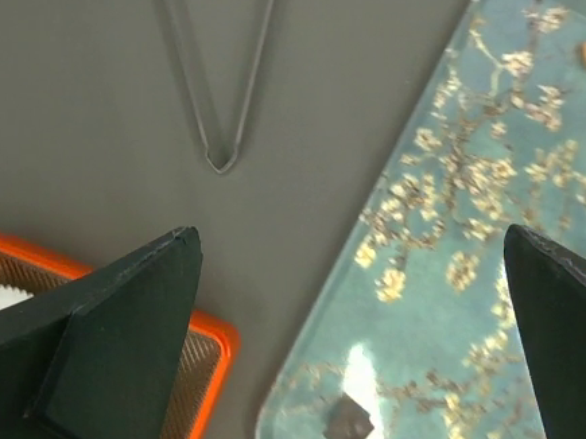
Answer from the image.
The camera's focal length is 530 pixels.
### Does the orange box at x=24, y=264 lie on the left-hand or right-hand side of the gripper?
Left

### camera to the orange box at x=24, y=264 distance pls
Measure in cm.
Approximately 35.7cm

